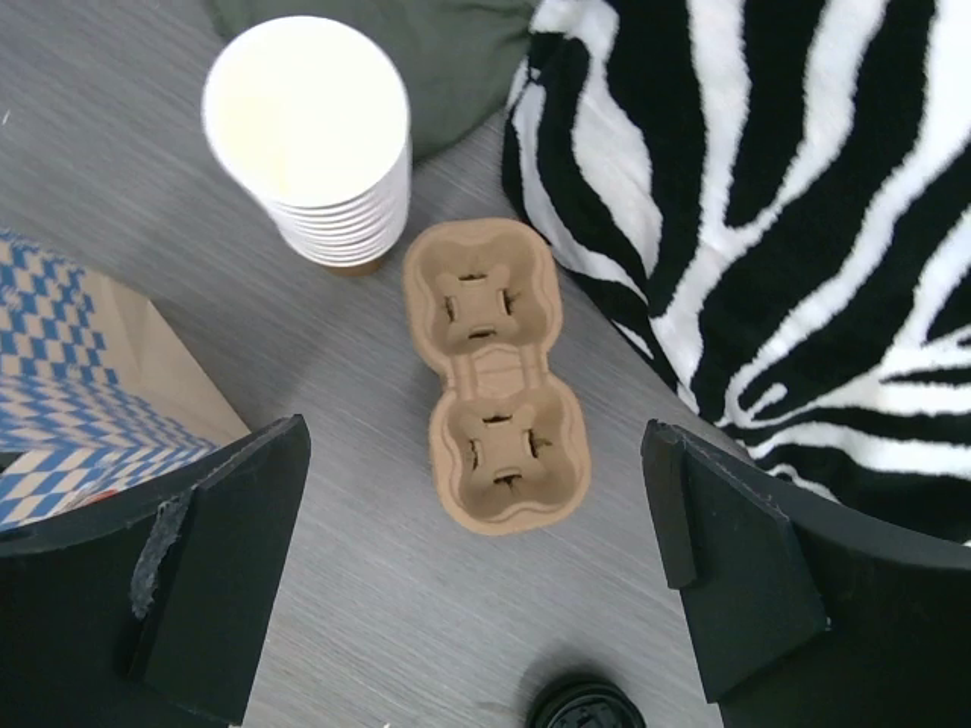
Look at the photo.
### To get my fingers lined up with the blue-checked paper bag near (65, 428), which way and how far do I move sideways? Use a full sentence.
Seen from the wrist camera, the blue-checked paper bag near (65, 428) is offset from the fingertips by 16.4 centimetres left.

### What is the remaining forward travel for the fingers to reach the blue-checked paper bag near (65, 428)? Use a full sentence.
In the gripper's forward direction, the gap from the tips to the blue-checked paper bag near (65, 428) measures 4.6 centimetres.

